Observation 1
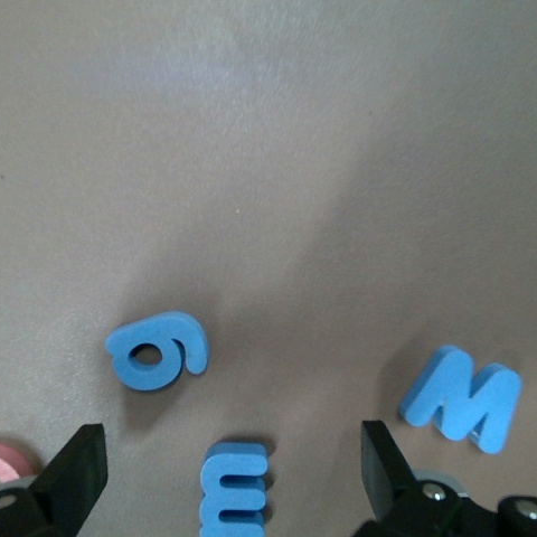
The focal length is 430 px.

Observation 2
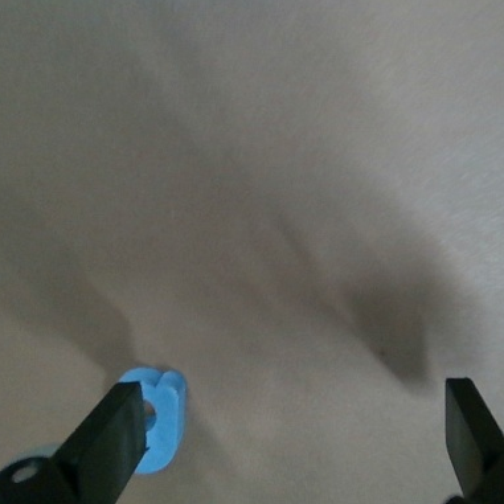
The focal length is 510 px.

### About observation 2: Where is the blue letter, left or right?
Left

